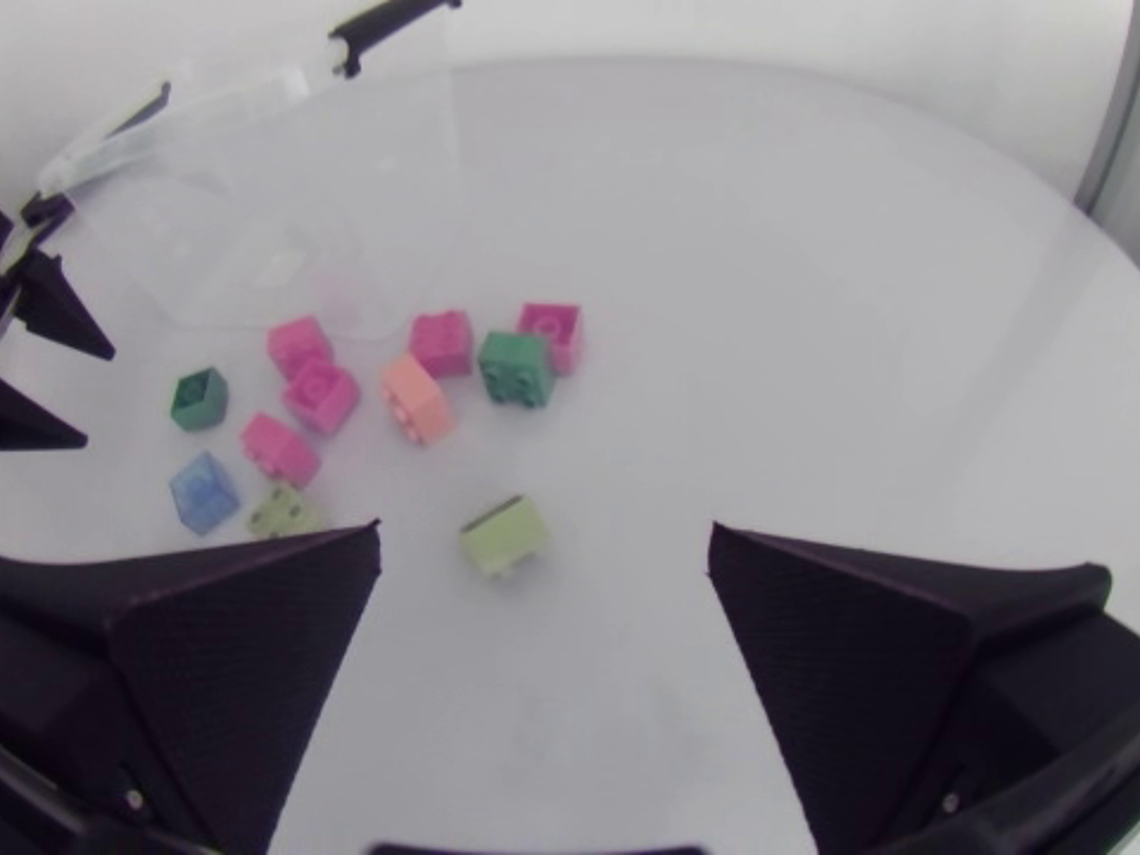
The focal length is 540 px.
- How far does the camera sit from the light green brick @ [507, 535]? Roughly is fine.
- 8 in.
